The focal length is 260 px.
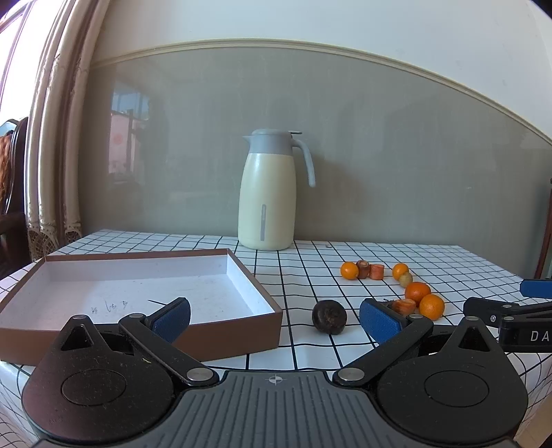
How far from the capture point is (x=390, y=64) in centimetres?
60.3

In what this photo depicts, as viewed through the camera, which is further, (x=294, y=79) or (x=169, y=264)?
(x=294, y=79)

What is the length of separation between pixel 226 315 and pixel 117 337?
244 millimetres

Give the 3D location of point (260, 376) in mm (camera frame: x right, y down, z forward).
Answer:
(-4, 36, 61)

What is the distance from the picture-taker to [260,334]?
0.249 m

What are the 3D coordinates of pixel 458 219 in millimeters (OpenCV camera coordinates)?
(622, -64, 726)

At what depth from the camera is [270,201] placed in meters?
0.557

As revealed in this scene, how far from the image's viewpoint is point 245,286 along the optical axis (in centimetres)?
35.2

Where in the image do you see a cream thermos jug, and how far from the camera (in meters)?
(273, 189), 0.554 meters

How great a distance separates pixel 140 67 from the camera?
57.8 cm

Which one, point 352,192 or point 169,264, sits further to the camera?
point 352,192

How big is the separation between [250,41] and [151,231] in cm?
62.5

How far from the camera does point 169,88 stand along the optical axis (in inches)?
23.74

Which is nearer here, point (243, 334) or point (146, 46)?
point (243, 334)

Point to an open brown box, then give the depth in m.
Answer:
(138, 286), 0.354 m

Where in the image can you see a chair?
(14, 193)

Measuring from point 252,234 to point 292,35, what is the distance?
1.959 feet

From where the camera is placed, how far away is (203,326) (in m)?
0.221

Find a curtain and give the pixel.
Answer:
[52,138]

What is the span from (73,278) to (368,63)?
2.924ft

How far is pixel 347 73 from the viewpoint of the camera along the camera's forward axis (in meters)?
0.613
